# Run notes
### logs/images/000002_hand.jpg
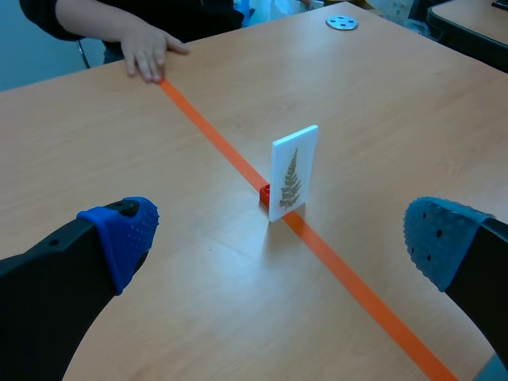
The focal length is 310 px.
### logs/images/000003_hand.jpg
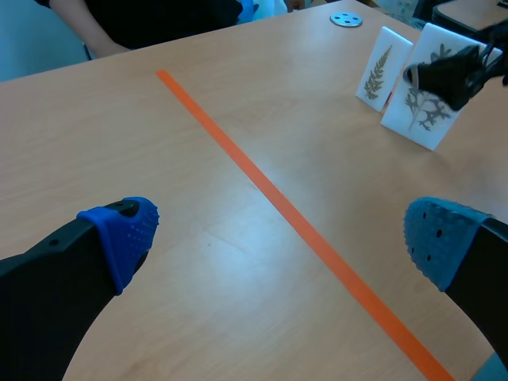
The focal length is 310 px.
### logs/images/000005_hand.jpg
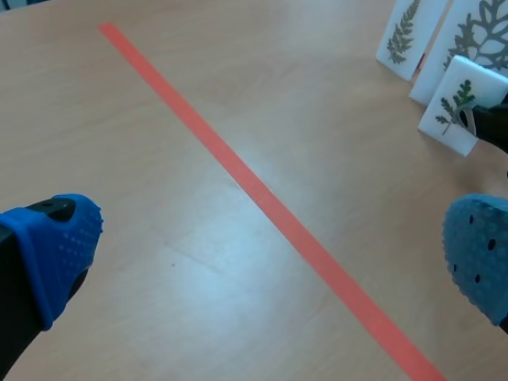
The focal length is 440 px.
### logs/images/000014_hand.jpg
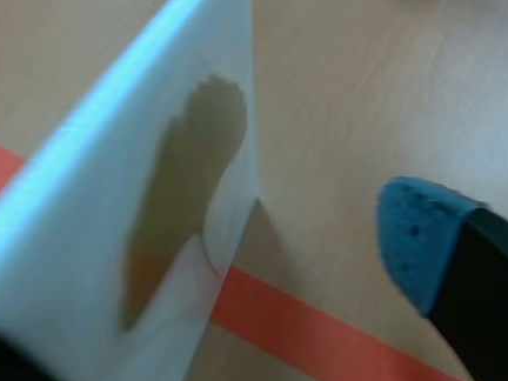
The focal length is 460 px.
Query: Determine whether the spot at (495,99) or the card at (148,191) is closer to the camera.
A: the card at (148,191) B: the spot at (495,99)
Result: A
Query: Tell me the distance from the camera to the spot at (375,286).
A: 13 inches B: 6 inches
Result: B
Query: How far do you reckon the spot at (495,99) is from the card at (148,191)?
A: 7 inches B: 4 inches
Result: A
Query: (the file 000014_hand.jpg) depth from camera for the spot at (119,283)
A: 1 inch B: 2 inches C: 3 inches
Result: C
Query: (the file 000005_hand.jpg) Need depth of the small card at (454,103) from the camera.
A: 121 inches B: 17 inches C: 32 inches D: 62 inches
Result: B
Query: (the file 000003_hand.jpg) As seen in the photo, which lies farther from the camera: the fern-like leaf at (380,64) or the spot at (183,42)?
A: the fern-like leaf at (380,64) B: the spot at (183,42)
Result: B
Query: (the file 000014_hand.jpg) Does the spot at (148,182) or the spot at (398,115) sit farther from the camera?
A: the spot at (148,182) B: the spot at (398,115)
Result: B
